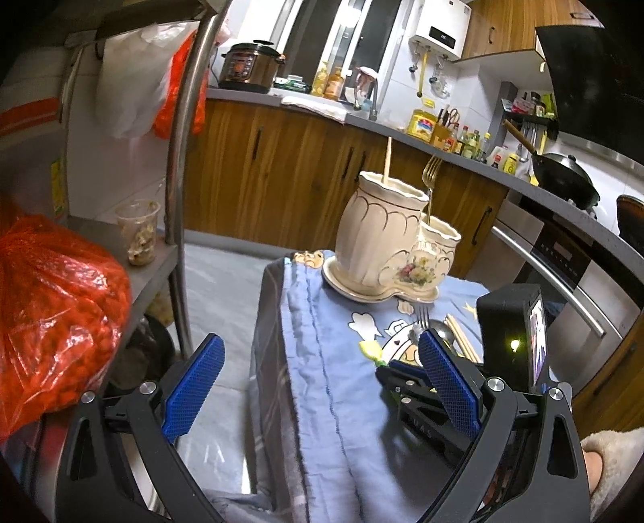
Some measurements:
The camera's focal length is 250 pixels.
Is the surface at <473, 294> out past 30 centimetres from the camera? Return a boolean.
True
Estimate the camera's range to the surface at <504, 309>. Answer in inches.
3.7 inches
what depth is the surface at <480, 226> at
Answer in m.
0.739 metres
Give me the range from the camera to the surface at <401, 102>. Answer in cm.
128.8 centimetres
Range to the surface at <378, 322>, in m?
0.291 metres
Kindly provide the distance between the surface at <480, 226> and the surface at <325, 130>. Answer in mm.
712 millimetres
